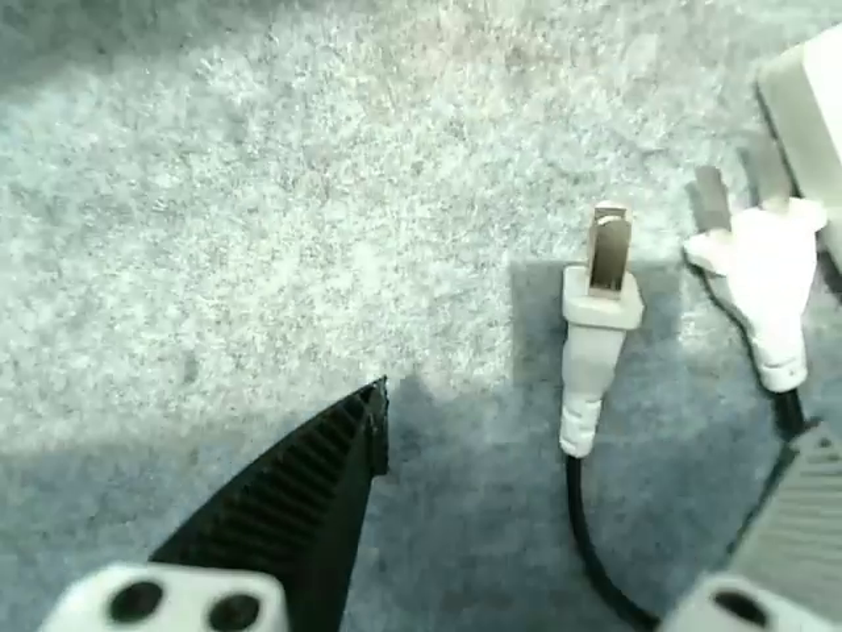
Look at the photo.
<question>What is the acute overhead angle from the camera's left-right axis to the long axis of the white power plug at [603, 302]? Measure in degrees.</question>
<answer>87°.</answer>
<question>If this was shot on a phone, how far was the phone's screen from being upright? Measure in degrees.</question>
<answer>71°.</answer>
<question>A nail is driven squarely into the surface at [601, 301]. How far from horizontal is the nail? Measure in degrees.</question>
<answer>80°.</answer>
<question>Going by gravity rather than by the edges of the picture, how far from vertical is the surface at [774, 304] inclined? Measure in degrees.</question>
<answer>75°.</answer>
